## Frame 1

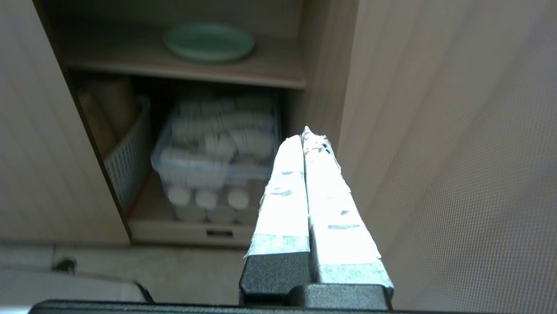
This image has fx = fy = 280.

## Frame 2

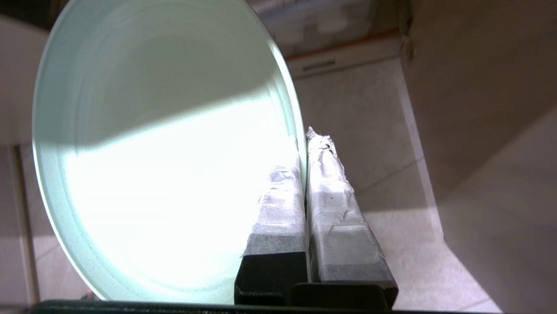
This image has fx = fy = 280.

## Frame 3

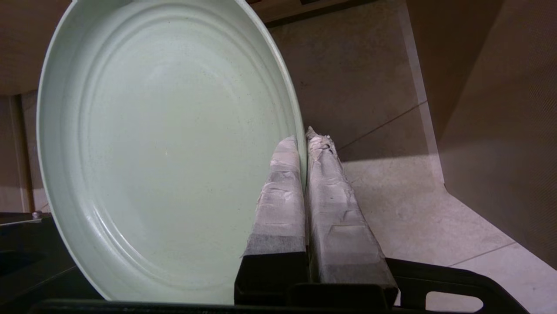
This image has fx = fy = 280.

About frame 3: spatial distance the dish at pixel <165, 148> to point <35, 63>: 652 mm
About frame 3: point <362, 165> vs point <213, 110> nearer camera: point <213, 110>
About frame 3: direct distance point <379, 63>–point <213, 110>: 550 mm
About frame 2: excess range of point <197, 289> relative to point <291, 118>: 38 mm
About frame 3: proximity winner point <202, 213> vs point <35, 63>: point <202, 213>
